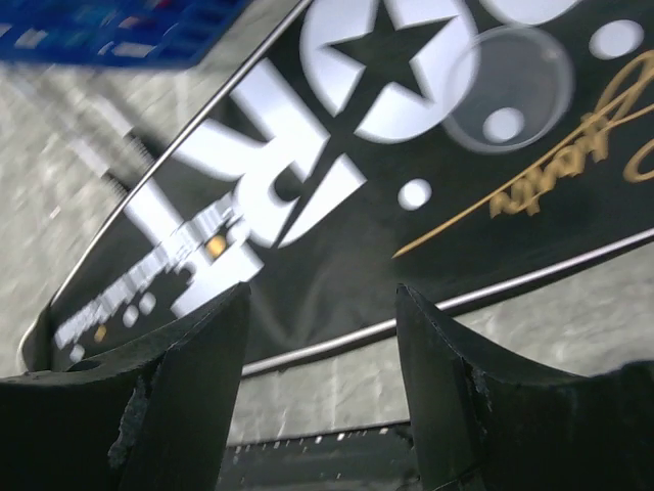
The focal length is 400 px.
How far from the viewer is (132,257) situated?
0.994 feet

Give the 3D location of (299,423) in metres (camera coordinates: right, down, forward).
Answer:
(-0.030, 0.154, 0.343)

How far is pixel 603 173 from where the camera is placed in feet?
0.701

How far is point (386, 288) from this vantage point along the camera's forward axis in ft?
0.828

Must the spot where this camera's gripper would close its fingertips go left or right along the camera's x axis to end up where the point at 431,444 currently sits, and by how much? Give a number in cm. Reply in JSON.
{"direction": "right", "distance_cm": 2.7}

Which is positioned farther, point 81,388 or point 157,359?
point 157,359

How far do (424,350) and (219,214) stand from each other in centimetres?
20.9

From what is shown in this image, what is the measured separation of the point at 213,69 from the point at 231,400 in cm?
24.7

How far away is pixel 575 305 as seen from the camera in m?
0.262

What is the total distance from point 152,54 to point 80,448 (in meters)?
0.242

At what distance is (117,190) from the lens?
0.336 m

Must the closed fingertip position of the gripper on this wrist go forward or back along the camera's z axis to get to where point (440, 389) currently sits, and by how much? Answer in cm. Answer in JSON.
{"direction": "back", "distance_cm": 6.8}

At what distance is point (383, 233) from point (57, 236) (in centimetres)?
30.8

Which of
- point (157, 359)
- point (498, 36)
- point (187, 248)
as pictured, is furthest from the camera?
point (187, 248)

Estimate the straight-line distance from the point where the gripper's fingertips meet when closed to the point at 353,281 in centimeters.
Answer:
11.1

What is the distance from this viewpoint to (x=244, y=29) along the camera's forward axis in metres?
0.277

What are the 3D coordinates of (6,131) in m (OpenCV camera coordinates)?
(-0.292, -0.100, 0.354)

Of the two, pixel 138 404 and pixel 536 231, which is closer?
pixel 138 404

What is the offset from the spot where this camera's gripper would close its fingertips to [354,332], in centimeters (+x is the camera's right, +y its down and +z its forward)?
(1.8, 3.9, 11.0)

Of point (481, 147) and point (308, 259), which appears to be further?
point (308, 259)

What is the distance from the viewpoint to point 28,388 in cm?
4.3

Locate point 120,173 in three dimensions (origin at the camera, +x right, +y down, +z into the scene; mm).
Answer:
(-174, -57, 322)

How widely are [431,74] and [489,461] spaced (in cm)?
22.0

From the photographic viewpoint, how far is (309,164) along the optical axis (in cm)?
25.9

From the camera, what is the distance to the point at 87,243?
0.359 m

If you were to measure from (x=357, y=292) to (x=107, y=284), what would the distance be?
0.207 metres

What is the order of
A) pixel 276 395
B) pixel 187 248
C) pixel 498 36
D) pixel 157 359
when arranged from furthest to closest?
pixel 276 395 > pixel 187 248 > pixel 498 36 > pixel 157 359
